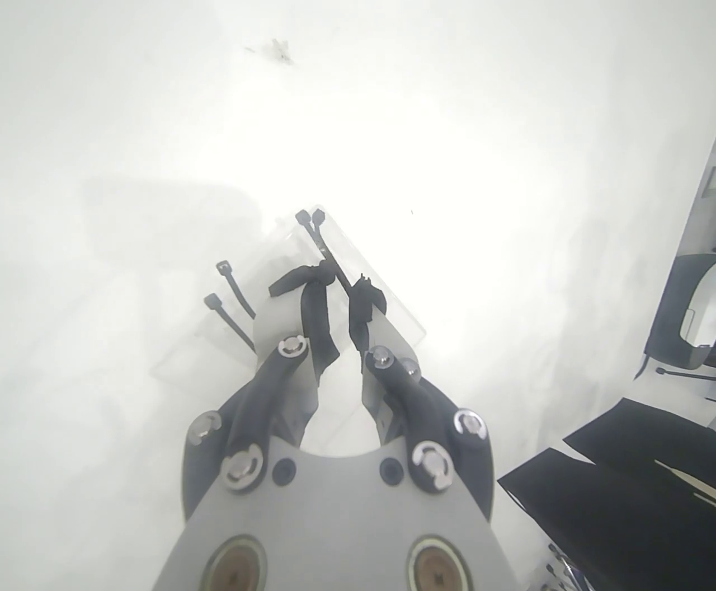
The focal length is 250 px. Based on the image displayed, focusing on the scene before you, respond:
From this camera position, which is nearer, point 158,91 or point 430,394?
point 430,394

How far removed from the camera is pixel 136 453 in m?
0.142

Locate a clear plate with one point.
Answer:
[400,314]

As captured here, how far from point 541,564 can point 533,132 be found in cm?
455.5

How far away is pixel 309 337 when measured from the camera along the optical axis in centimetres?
10.1

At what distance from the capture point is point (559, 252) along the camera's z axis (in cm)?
23.7

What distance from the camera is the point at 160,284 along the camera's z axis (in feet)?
0.411

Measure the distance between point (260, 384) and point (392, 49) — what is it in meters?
0.181

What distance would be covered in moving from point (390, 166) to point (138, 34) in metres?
0.126

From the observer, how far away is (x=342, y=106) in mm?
135

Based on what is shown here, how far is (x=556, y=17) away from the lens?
0.169 metres

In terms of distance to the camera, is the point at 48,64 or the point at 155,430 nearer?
the point at 48,64

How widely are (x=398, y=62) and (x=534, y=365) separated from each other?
0.305 meters

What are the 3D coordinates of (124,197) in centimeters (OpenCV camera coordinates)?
(-9.9, -4.3, 11.2)

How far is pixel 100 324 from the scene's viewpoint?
0.121 meters

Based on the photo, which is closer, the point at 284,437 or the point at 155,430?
the point at 284,437

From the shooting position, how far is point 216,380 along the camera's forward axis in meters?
0.148

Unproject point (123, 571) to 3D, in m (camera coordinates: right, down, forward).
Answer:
(-0.141, 0.177, 0.158)
